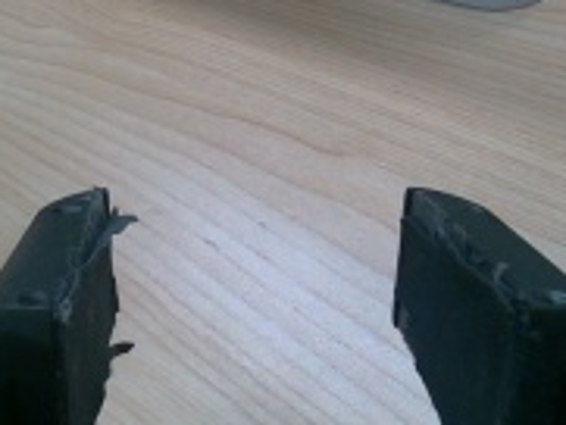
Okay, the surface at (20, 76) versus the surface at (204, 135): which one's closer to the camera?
The surface at (204, 135) sits closer.

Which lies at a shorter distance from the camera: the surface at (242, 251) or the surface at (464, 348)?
It's the surface at (464, 348).

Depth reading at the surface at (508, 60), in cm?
That's 22.8 cm.

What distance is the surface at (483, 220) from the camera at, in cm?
It's about 9.5 cm away.

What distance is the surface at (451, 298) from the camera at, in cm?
Roughly 9.1 cm from the viewpoint.

